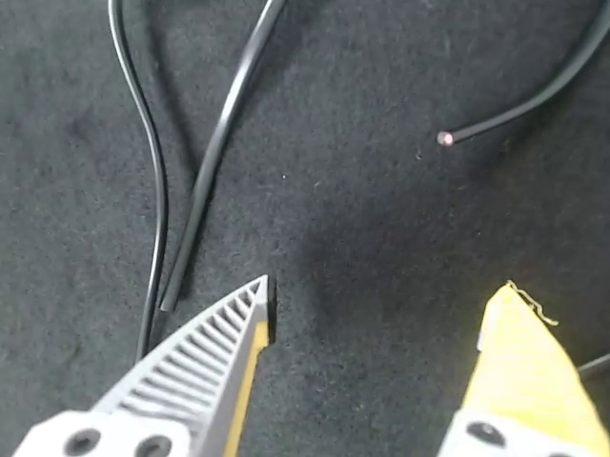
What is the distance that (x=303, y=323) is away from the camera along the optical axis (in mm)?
149

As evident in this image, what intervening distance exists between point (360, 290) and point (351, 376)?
0.097 feet

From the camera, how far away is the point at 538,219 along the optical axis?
13.2 cm

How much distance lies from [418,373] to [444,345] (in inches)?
0.50

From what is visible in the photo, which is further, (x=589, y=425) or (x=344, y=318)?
(x=344, y=318)

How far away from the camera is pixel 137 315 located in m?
0.162

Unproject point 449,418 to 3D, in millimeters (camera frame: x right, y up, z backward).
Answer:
(47, -61, -140)

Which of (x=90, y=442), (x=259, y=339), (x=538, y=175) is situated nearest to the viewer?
(x=90, y=442)

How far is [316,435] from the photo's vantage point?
0.490ft

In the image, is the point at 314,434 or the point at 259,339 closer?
the point at 259,339

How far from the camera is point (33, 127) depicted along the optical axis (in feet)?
0.550

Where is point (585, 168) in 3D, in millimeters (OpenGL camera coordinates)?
(84, 18, -129)

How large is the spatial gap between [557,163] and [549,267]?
0.032 m

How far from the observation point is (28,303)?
0.171 metres

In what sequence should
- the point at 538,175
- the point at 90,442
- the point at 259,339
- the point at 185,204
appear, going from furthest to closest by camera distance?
the point at 185,204
the point at 538,175
the point at 259,339
the point at 90,442

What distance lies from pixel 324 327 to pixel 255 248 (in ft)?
0.120

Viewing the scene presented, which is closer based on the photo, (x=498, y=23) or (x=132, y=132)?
(x=498, y=23)

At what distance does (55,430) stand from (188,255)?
87 millimetres

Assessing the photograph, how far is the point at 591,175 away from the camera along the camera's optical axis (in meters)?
0.129

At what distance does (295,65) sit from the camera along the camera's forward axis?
0.146m

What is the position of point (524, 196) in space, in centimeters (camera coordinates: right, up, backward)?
(6.8, 1.0, -13.3)

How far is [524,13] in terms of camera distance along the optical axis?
13.1 cm

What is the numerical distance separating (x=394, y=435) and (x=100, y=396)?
4.37 inches
